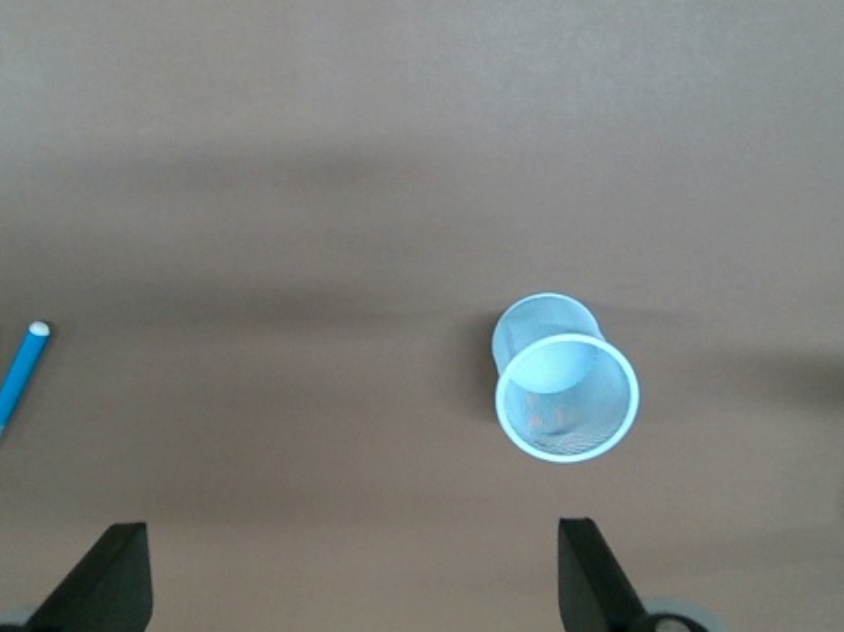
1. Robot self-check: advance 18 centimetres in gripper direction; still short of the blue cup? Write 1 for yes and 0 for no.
1
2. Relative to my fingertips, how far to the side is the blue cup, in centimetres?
right by 13.7
